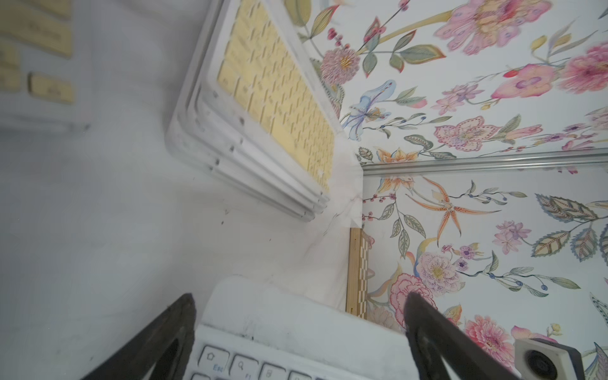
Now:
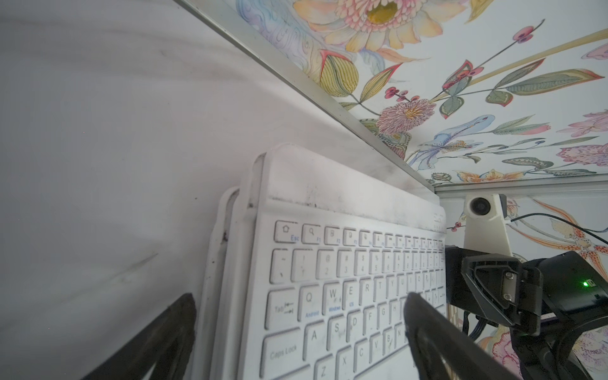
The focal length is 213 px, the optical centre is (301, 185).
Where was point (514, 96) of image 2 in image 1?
[404, 63]
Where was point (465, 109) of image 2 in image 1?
[378, 70]
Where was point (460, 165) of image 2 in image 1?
[378, 140]
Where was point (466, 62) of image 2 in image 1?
[376, 18]
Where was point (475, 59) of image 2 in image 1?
[381, 18]
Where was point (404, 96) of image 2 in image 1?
[340, 41]
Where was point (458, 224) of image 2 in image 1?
[375, 196]
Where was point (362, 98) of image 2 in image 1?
[312, 33]
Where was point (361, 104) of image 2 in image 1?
[311, 39]
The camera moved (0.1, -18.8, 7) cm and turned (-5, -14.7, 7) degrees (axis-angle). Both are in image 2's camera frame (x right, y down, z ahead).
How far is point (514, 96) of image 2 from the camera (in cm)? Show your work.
Match in image 1: (404, 63)
Lens distortion: small, but non-square pixels can throw off triangulation
Estimated depth: about 27.5 cm
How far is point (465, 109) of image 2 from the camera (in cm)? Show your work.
Match in image 1: (378, 70)
Lens distortion: small, but non-square pixels can throw off triangulation
Estimated depth: about 30.7 cm
